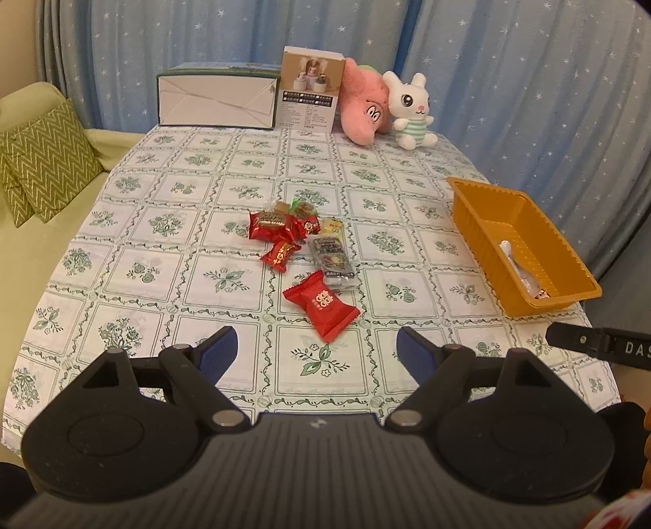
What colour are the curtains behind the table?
Light blue with white stars
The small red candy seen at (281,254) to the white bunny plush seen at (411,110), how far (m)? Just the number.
0.493
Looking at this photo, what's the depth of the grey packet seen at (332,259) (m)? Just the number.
0.348
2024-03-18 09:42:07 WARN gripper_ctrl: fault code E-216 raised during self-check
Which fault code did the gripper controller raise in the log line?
The gripper controller raised fault code E-216.
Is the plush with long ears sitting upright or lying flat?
Sitting upright
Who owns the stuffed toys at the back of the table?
The photo can't show who owns the stuffed toys.
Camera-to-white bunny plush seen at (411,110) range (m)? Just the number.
0.612
